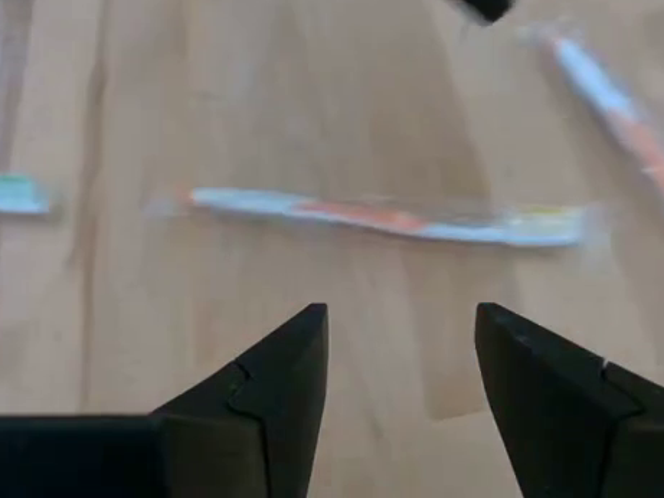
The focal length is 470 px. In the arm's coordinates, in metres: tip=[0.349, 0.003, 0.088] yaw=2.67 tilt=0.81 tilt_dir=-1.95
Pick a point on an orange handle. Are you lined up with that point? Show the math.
Orange handle: at (389, 216)
Going straight down, the gripper lands at: (404, 379)
Offset right in the picture ~ -0.004 m
Offset up in the picture ~ 0.072 m
Picture right, in the arm's axes = (cos(yaw), sin(yaw)) = (cos(2.67), sin(2.67)) = (-0.891, 0.454)
Picture up, in the arm's axes = (-sin(yaw), cos(yaw)) = (-0.454, -0.891)
Move = offset right * picture right + offset up * picture up = -0.004 * (-0.891, 0.454) + 0.072 * (-0.454, -0.891) = (-0.029, -0.066) m
Goal = tip + move = (0.349, 0.003) + (-0.029, -0.066) = (0.320, -0.063) m
Length of the move = sqrt((-0.029)**2 + (-0.066)**2) = 0.072 m
Lined up (within 0.02 m)? 0.072 >= 0.02, so no
